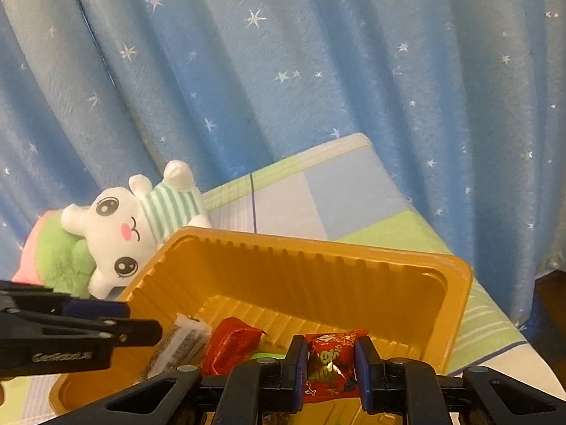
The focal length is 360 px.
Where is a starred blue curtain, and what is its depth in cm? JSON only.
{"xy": [332, 70], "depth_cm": 49.2}
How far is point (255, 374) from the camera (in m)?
0.087
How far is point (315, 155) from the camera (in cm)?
51.0
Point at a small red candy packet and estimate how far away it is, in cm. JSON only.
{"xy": [330, 369], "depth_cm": 13.1}
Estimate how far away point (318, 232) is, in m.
0.370
